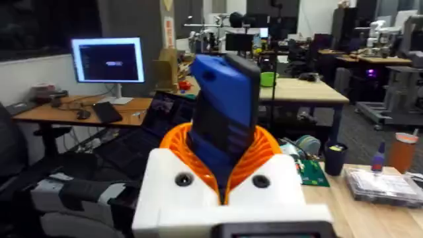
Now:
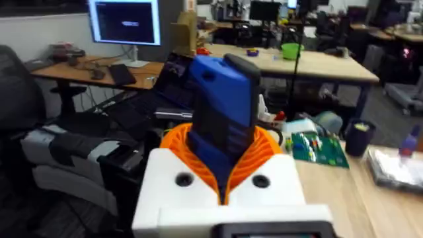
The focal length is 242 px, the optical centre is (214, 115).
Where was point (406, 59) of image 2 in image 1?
[371, 79]
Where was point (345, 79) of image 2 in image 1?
[319, 101]
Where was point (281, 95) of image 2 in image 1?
[262, 120]
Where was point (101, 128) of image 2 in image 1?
[88, 168]
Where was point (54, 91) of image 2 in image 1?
[37, 134]
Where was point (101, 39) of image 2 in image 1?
[85, 79]
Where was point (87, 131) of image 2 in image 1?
[73, 172]
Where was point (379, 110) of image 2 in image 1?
[353, 127]
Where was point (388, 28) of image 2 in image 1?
[352, 52]
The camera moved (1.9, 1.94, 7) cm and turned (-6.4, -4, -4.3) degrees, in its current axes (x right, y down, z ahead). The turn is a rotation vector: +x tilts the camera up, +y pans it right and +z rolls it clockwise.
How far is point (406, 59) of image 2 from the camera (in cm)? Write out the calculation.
Match in image 1: (371, 79)
Lens distortion: small
With the camera's turn undone = (371, 79) rotated by (6.4, 4, 4.3) degrees = (403, 62)
Parallax in x = 403 − 406 = -3 px, too small to triangulate
Depth ≈ 390.1 cm
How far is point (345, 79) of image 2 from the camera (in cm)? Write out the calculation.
Match in image 1: (319, 101)
Lens distortion: small
With the camera's turn undone = (319, 101) rotated by (6.4, 4, 4.3) degrees = (343, 82)
Parallax in y = 82 − 79 = 3 px, too small to triangulate
Depth ≈ 191.4 cm
